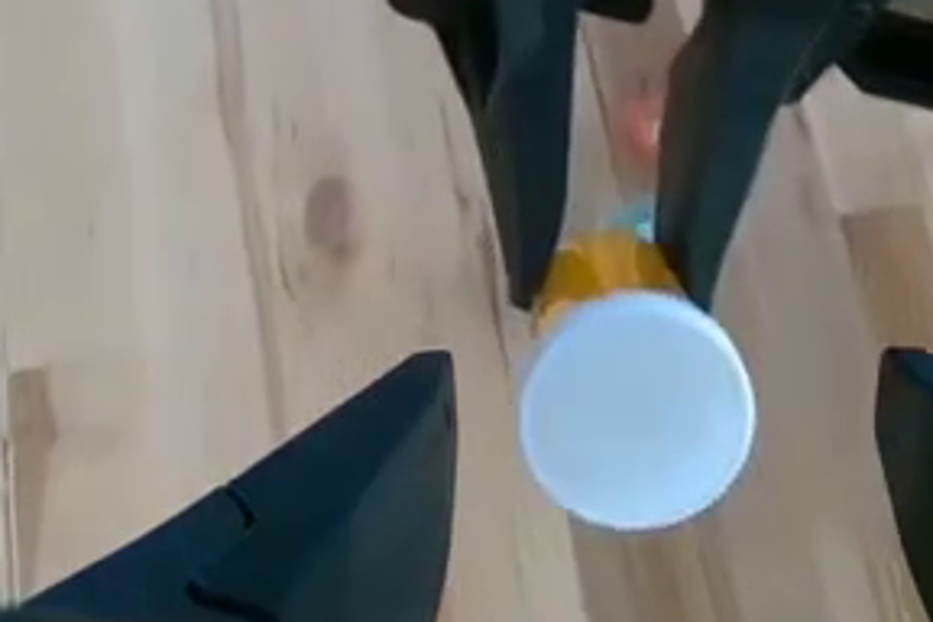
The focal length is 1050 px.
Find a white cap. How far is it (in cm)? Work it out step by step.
Location: (639, 409)
Edges: (636, 293), (636, 529)
Span in the image = 529 − 293 = 236 px
True span ≈ 2.8 cm
Depth = focal length × true span / span in the image = 1050 × 2.8 / 236 = 12.5 cm
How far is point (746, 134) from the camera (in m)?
0.177
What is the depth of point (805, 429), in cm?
39.1
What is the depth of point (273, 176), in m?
0.381
